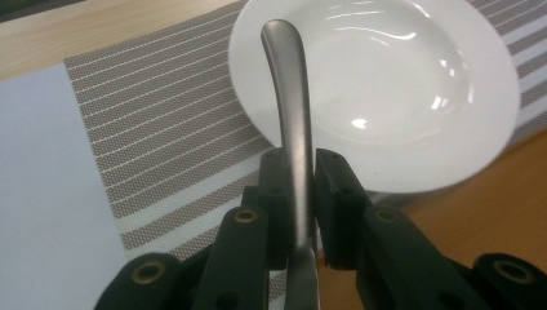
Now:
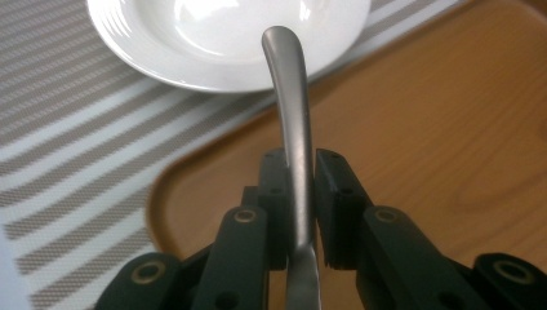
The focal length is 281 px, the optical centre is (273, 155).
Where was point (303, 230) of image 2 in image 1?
moved
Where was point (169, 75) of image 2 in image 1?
hidden
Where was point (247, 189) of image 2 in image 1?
on the gripper
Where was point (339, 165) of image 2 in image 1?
on the gripper
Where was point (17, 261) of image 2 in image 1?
out of view
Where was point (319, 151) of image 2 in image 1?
on the gripper
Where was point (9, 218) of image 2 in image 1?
hidden
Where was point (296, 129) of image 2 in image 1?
moved
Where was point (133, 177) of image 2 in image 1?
hidden
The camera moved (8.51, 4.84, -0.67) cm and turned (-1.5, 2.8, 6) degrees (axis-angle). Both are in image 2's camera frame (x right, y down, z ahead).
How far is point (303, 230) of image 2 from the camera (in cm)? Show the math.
In image 1: it moved, so can't triangulate
Estimated depth ≈ 9.1 cm
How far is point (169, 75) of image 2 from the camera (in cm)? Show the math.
In image 1: hidden, so can't triangulate
Estimated depth ≈ 17.7 cm
